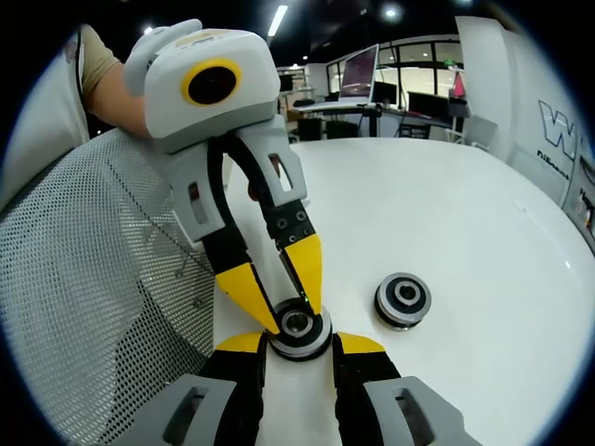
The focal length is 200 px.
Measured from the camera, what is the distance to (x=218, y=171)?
0.395 ft

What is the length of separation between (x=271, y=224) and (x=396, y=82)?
413.7cm

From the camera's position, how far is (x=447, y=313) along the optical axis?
11.7 cm

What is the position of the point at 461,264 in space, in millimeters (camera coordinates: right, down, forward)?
(165, 29, 149)

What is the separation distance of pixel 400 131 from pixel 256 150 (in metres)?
1.976

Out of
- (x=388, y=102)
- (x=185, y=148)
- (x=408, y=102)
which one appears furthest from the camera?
(x=408, y=102)

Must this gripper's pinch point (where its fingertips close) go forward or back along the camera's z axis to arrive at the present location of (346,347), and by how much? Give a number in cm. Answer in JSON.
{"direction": "back", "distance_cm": 4.2}

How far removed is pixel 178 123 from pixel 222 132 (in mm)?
30

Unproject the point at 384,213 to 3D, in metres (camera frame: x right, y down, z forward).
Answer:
(0.103, -0.027, 0.223)

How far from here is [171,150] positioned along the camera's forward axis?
3.50 inches

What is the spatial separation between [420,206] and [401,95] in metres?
3.725

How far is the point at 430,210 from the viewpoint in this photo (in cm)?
22.1

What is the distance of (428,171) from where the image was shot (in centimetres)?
31.9

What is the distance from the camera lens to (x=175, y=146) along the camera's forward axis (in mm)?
86

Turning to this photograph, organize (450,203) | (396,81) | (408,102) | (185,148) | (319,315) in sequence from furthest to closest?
(396,81) → (408,102) → (450,203) → (319,315) → (185,148)

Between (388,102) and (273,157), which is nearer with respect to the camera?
(273,157)

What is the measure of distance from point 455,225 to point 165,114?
0.296 m

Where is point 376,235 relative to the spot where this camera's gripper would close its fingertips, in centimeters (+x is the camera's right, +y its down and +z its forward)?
(7.6, -6.2, 7.0)

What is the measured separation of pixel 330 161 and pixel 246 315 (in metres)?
0.326

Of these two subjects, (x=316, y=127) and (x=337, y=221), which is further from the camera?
(x=316, y=127)

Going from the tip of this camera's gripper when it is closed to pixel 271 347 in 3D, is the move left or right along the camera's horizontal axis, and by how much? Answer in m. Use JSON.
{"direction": "left", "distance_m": 0.024}

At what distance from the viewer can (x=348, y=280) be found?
158mm

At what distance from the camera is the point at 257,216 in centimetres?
24.4

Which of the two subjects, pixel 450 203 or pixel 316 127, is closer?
pixel 450 203

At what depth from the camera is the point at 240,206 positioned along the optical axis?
0.881ft

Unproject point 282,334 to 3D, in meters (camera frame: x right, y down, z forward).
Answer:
(-0.011, 0.062, 0.111)

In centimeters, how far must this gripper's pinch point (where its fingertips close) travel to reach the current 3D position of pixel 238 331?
5.2
